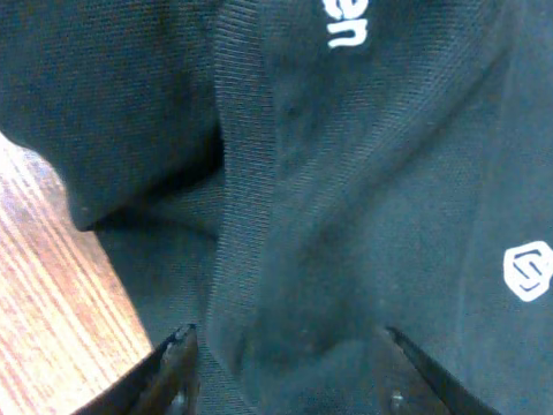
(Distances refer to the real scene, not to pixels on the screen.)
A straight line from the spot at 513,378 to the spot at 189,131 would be 14.8 cm long.
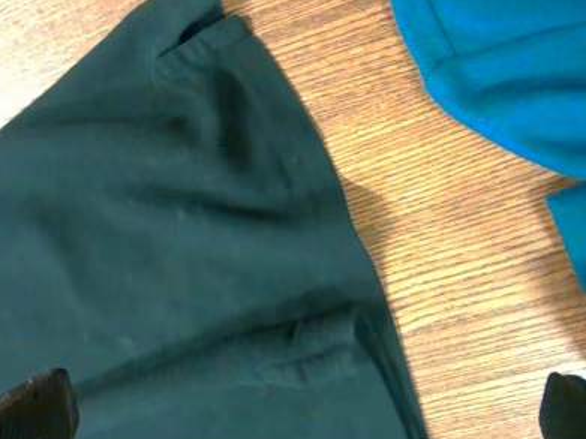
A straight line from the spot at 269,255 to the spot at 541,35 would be 14.7 cm long.
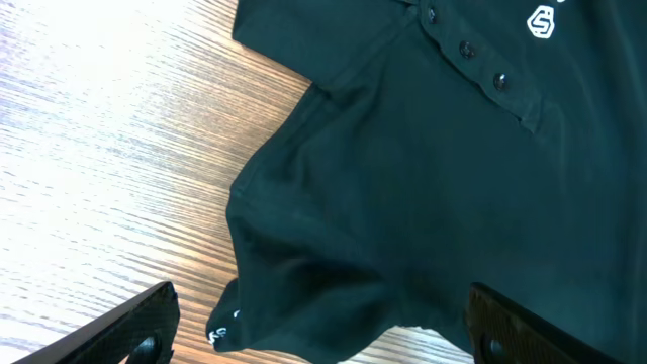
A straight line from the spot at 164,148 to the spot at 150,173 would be 2.0 cm long.
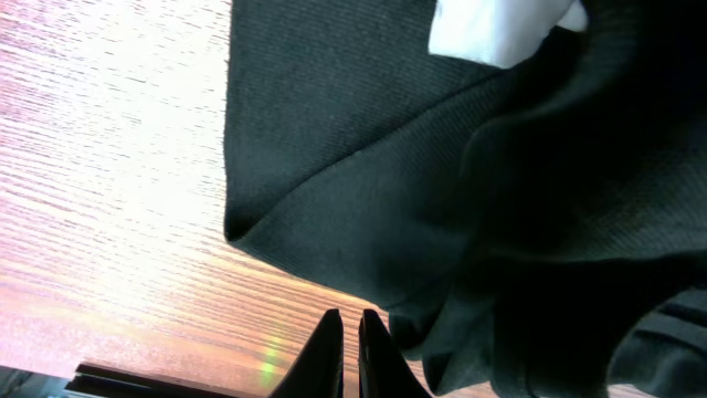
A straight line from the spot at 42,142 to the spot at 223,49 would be 7.9 cm long.
